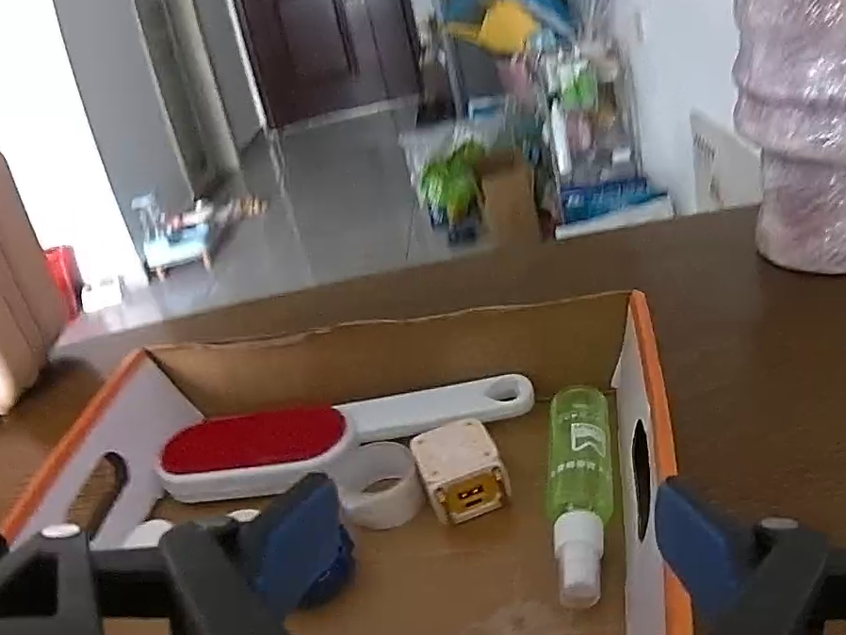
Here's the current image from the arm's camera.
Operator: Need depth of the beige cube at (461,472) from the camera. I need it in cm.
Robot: Estimated at 34.0 centimetres.
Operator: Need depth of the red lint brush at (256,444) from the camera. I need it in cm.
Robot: Estimated at 39.4 centimetres.
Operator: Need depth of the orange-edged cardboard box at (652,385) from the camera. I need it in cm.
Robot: Estimated at 31.3 centimetres.
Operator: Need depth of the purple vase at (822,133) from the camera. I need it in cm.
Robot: Estimated at 43.1 centimetres.
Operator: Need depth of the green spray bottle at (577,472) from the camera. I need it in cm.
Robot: Estimated at 33.0 centimetres.
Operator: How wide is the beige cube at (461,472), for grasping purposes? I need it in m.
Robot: About 0.041 metres.
